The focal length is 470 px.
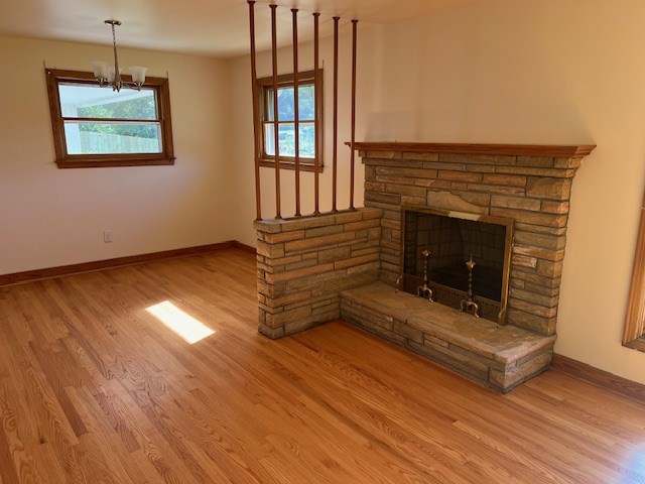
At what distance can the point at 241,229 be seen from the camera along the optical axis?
19.3 feet

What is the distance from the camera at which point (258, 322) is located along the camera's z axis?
11.5ft

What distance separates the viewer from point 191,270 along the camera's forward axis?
16.5 ft

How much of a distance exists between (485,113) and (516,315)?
131 cm

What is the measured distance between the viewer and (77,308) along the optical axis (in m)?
3.93

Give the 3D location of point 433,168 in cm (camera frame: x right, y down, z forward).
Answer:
(77, -50, 326)

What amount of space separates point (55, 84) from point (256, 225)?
9.23 ft

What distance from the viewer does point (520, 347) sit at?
2656 mm

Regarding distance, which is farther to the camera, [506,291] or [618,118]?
[506,291]

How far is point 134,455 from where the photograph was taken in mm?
2113

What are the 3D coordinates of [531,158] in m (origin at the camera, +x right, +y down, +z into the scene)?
(1.19, -0.47, 2.68)

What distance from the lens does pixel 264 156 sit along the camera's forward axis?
523 centimetres

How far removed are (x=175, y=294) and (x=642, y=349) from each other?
3.49m

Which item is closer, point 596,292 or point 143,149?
point 596,292

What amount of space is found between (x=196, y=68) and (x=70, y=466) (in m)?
4.40

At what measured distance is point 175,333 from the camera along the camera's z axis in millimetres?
3430

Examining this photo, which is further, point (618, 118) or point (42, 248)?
point (42, 248)

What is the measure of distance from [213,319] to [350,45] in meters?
2.50

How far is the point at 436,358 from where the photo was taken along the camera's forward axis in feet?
9.66

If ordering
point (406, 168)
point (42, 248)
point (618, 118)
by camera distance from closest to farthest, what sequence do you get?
point (618, 118)
point (406, 168)
point (42, 248)

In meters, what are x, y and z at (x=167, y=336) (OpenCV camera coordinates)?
(-1.11, 0.67, 3.38)

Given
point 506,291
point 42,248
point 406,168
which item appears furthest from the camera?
point 42,248

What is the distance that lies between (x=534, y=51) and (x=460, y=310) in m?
1.66
